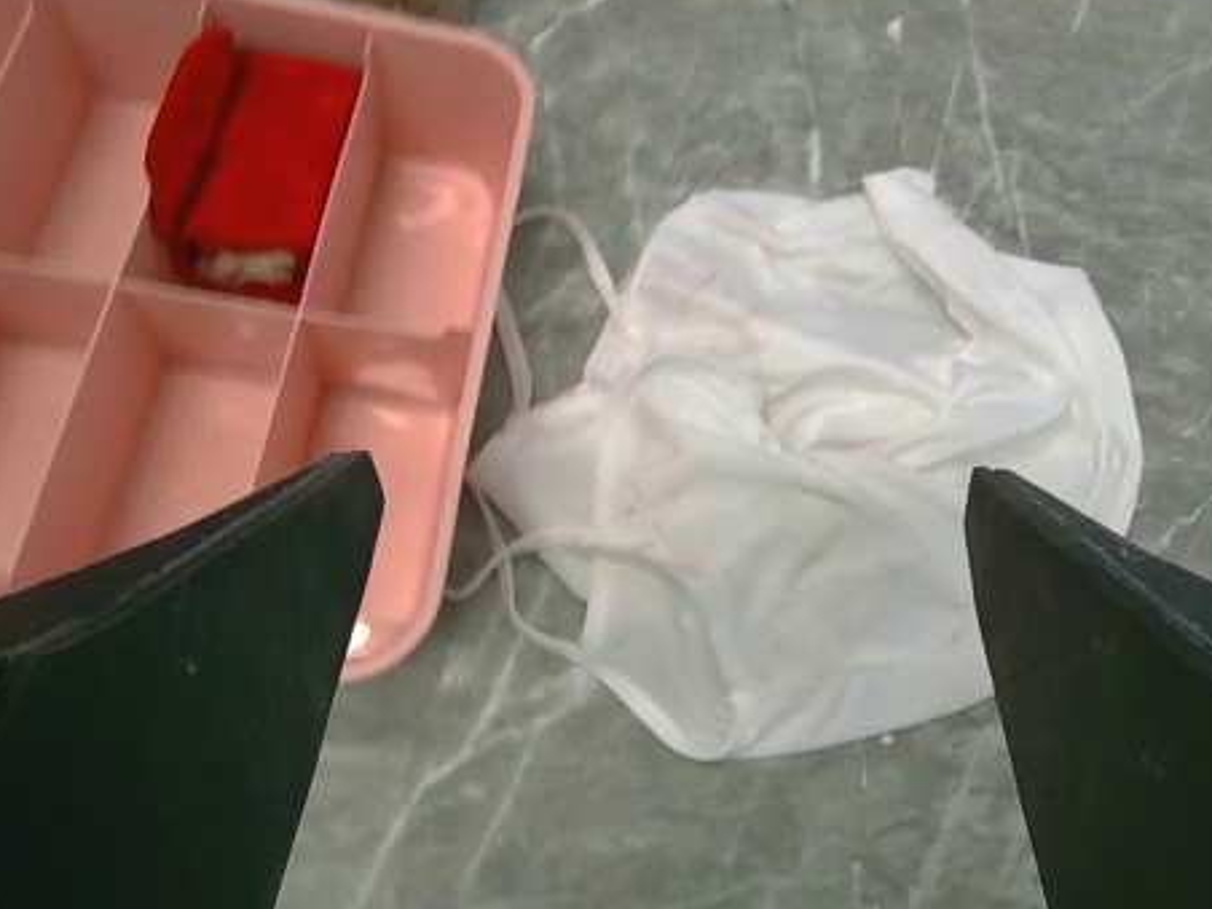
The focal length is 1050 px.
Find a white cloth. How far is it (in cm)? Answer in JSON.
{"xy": [808, 368], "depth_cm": 43.5}
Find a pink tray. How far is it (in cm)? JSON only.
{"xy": [130, 374], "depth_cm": 35.9}
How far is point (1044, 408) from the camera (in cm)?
45.5
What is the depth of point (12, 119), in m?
0.371
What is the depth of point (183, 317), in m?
0.357
